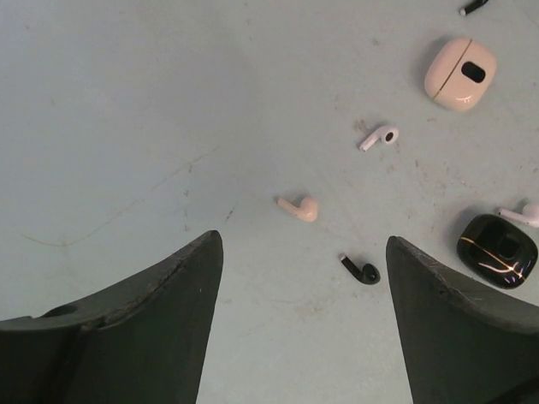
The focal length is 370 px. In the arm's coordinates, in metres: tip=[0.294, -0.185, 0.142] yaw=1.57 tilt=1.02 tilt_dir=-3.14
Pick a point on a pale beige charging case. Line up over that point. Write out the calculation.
Pale beige charging case: pixel (459, 78)
Going straight down, the gripper lands at: (305, 246)
Error right in the picture ~ 0.114 m
Error up in the picture ~ 0.121 m
Picture right, in the arm's axes = (cos(yaw), sin(yaw)) = (cos(1.57), sin(1.57)) = (0.001, 1.000)
Picture up, in the arm's axes = (-sin(yaw), cos(yaw)) = (-1.000, 0.001)
Move = error right * picture right + error up * picture up = 0.114 * (0.001, 1.000) + 0.121 * (-1.000, 0.001) = (-0.121, 0.114) m
New position = tip + move = (0.294, -0.185) + (-0.121, 0.114) = (0.173, -0.071) m
Length of the move = sqrt((-0.121)**2 + 0.114**2) = 0.166 m
Lined up before the move (within 0.02 m)? 0.166 >= 0.02, so no
